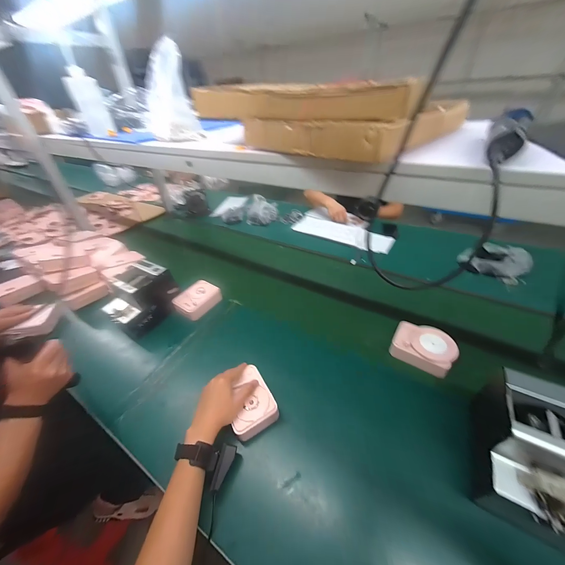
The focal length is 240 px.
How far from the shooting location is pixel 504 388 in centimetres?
39.3

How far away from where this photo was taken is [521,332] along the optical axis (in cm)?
52.1

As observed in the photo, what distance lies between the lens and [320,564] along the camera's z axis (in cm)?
56.0

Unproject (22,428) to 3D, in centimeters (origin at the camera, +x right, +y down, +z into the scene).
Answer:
(-46.8, 26.2, 43.2)

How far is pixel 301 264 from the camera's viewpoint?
111.5 centimetres

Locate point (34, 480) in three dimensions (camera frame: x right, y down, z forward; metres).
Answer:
(-0.633, 0.505, 0.613)

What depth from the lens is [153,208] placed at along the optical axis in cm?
144.2

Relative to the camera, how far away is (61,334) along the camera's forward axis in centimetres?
71.7

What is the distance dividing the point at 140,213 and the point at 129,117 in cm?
69.9

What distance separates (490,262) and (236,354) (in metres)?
0.89

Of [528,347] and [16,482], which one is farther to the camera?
[528,347]

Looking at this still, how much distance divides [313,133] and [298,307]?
0.51m

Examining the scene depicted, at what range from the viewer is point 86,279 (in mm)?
786

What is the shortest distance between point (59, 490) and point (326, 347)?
0.83 metres

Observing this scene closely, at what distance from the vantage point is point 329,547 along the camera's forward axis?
571mm

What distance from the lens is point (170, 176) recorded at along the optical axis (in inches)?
69.32

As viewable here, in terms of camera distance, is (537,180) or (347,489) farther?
(347,489)

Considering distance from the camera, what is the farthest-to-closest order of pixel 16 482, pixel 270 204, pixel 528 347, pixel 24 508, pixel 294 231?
pixel 270 204
pixel 294 231
pixel 24 508
pixel 528 347
pixel 16 482

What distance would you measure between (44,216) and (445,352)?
2.00 m

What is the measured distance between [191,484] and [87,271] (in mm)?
767

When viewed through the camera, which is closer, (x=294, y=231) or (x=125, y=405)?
(x=125, y=405)

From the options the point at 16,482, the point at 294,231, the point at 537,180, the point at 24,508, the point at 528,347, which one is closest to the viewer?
the point at 537,180

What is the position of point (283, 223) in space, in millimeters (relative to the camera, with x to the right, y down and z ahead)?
(7, -295, 1209)
